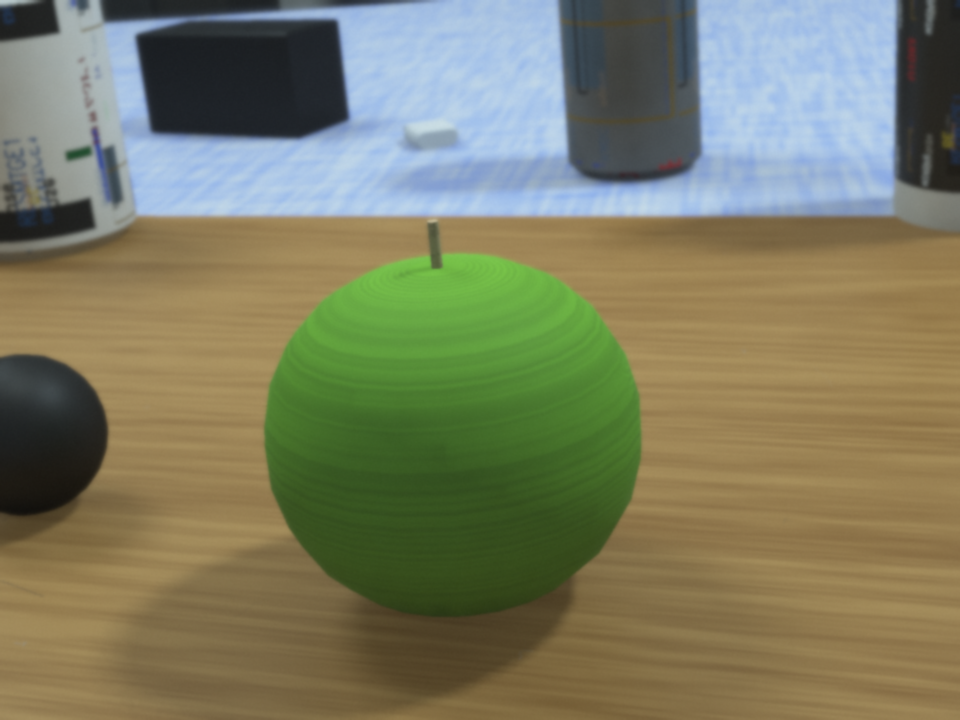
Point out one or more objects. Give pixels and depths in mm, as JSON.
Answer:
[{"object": "block", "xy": [244, 77], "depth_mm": 838}, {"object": "plug", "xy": [431, 134], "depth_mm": 778}]

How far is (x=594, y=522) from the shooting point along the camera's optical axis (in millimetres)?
299

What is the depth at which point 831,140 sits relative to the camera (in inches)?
28.47

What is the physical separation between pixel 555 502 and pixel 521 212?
0.37 metres

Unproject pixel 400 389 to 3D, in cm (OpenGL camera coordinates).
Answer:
(-1.5, -0.6, -28.4)

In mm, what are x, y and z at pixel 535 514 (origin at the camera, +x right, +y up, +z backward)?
(11, -30, -288)

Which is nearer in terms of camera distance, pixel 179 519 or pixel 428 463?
pixel 428 463

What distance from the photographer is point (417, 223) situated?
0.64m

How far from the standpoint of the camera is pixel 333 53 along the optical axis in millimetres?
853

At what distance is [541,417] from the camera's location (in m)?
0.28

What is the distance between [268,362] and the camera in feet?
1.59

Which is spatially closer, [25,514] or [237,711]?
[237,711]

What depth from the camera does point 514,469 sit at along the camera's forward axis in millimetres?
283

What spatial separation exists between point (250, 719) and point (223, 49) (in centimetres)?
60.9

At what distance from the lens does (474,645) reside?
0.31 meters

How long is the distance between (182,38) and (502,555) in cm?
63.0

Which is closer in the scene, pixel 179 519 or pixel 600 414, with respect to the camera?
pixel 600 414

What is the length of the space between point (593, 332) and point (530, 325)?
0.02 meters
